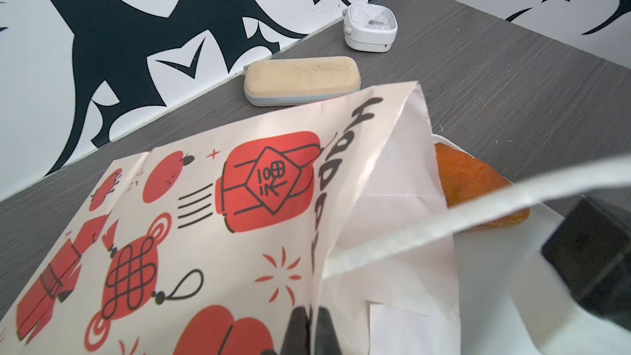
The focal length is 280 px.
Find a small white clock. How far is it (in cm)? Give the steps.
Location: (369, 22)
Opposite edges: (343, 27), (397, 27)
Apparent size = 397 - 343 = 54 px
Physical size ≈ 9.5 cm
Distance = focal length × physical size / apparent size = 280 × 9.5 / 54 = 49.3 cm
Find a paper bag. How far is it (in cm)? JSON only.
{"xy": [153, 329], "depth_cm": 13.1}
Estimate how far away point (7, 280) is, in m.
0.31
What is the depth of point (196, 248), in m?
0.15
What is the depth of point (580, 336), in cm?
8.3
